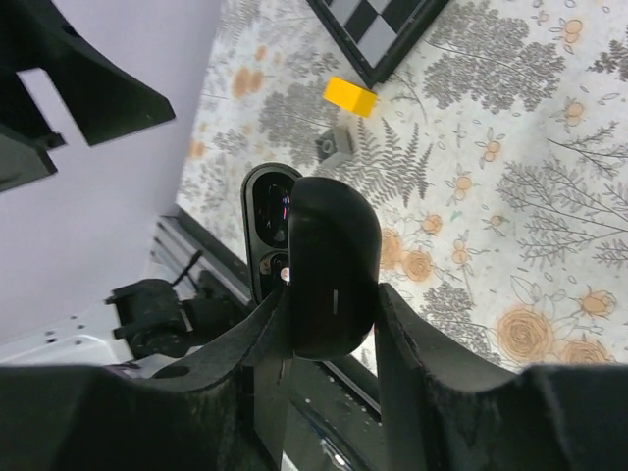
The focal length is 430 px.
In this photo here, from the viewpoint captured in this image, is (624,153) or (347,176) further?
(347,176)

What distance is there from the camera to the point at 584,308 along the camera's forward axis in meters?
0.273

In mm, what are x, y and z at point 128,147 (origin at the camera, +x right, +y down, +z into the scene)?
(-312, -148, 729)

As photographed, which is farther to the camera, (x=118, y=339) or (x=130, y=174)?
(x=130, y=174)

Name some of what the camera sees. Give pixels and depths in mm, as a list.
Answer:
- black charging case [333, 266]: 122 mm

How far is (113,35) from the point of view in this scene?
65.0cm

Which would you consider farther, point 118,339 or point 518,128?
point 118,339

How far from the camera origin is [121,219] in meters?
0.771

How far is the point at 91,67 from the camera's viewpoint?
244 mm

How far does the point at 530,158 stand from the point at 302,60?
315 mm

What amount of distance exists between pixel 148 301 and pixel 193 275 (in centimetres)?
18.1

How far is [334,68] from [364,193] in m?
0.155

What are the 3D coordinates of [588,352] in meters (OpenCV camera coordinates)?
(0.182, 0.078, 0.269)

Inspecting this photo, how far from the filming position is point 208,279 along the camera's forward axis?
0.645 meters

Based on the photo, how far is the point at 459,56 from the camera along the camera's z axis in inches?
14.03

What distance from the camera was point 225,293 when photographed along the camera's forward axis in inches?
23.78

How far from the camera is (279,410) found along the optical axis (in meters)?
0.115

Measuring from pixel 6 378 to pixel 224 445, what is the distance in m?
0.037
